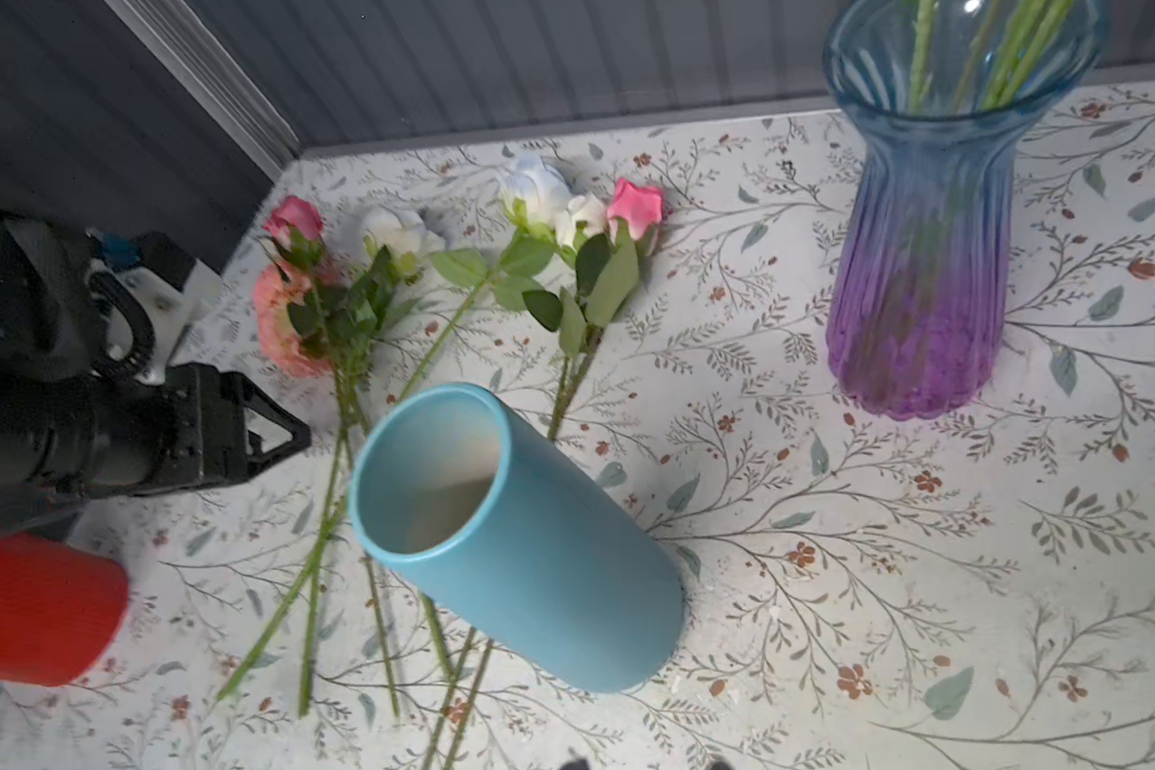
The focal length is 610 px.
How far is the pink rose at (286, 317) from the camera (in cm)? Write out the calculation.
True span ~ 11.2 cm
Edge pixels: (273, 264), (301, 377)
Apparent span = sqrt((301 - 273)**2 + (377 - 264)**2) = 116 px
Distance from the camera = focal length * true span / apparent span = 610 * 11.2 / 116 = 58.9 cm
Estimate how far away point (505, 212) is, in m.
0.566
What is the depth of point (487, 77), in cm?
66.5
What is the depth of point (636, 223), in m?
0.506
